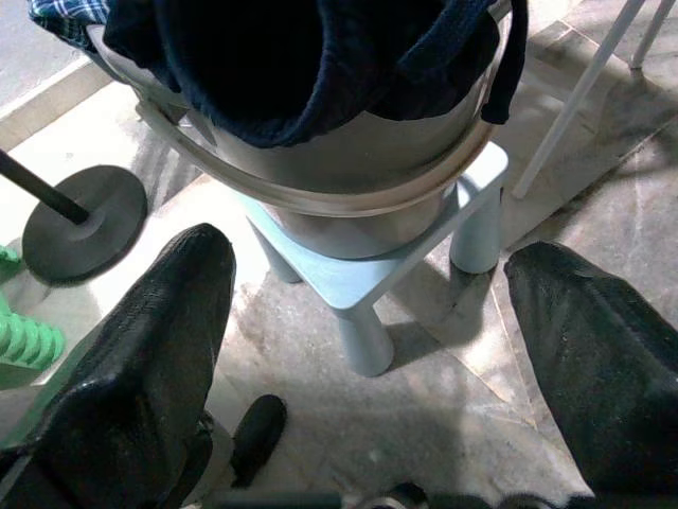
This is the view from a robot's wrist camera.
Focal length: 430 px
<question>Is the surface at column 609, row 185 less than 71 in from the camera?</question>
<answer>Yes.</answer>
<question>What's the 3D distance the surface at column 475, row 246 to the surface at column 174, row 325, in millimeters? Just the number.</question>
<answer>668</answer>
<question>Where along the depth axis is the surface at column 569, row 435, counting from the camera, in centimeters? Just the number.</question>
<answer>7.7</answer>
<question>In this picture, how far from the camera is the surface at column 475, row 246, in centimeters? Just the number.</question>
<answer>68.9</answer>
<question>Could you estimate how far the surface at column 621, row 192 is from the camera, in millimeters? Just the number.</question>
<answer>771</answer>
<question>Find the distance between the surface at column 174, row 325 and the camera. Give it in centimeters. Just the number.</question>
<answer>6.8</answer>
